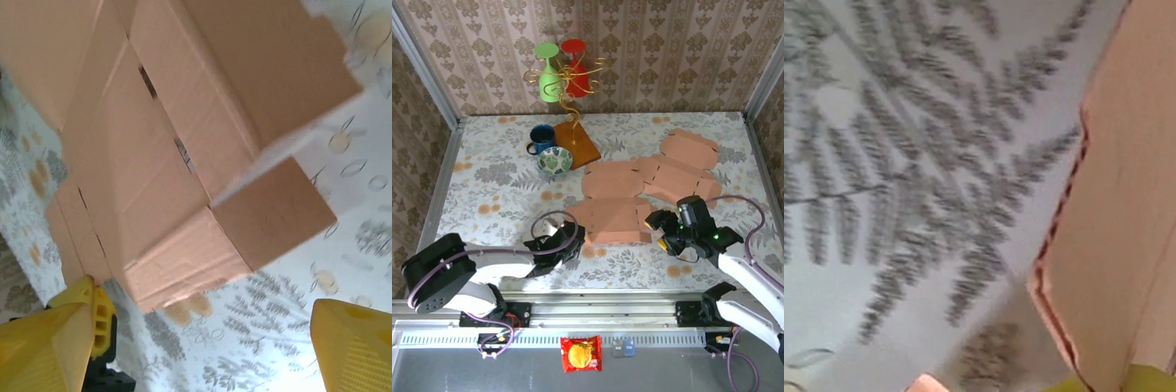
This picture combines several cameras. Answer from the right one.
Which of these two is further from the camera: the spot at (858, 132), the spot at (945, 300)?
spot at (945, 300)
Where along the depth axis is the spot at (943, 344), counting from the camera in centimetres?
12.8
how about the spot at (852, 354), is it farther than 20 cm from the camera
no
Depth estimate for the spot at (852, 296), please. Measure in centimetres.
11.1
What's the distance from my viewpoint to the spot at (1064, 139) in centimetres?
13.4
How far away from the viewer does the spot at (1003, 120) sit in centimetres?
12.1
